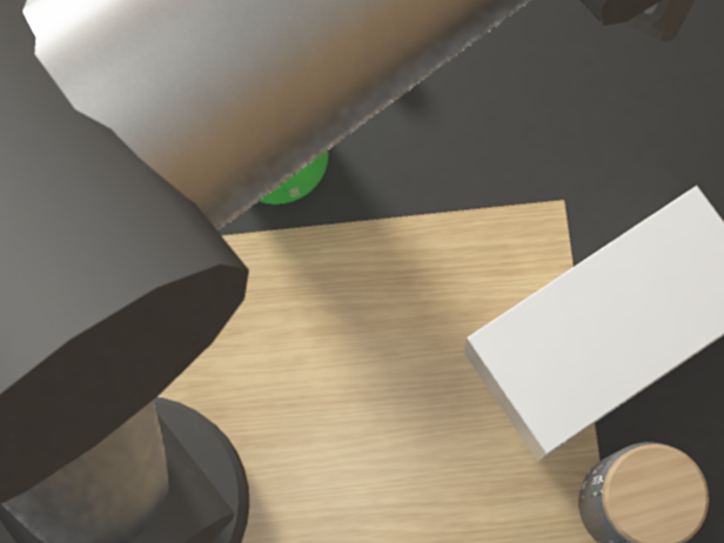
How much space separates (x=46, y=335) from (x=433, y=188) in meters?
0.678

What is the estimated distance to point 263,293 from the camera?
0.945 metres

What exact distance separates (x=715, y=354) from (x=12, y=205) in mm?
704

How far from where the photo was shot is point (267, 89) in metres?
0.357

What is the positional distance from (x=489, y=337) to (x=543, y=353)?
3.7cm

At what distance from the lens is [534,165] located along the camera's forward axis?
3.144ft

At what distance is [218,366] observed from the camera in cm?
93.5

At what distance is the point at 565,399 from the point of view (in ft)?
2.816

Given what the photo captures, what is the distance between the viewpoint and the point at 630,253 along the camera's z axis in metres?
0.877

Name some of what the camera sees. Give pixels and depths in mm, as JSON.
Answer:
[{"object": "box", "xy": [617, 322], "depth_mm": 868}, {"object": "jar", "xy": [643, 500], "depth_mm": 792}]

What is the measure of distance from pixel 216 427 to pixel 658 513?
297 mm

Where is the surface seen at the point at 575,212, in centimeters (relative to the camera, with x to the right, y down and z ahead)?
(15.3, -4.3, 95.0)

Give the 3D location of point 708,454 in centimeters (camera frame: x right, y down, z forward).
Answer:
(23.8, 12.6, 91.0)

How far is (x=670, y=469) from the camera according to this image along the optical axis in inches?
31.31

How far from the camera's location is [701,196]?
88.4 centimetres
